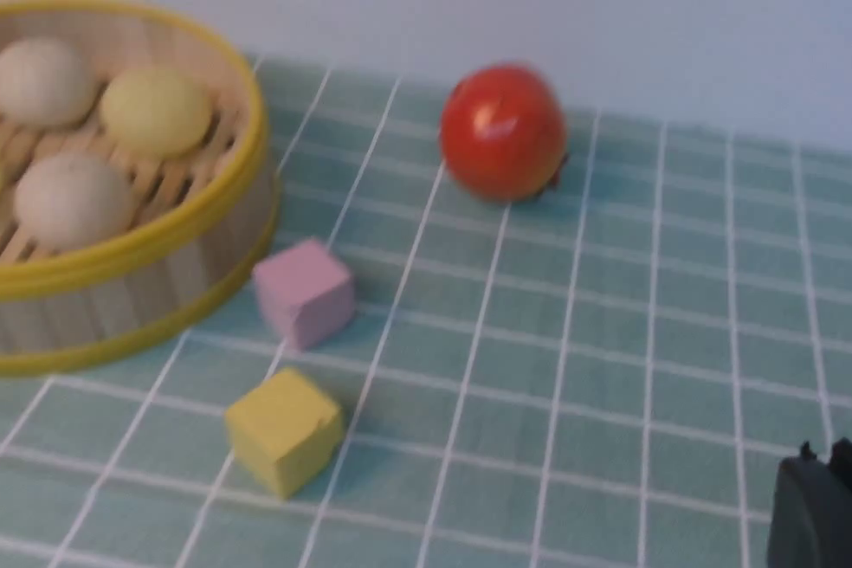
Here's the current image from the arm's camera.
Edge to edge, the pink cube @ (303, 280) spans two inches.
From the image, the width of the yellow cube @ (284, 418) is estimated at two inches.
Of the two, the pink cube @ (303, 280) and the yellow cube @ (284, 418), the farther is the pink cube.
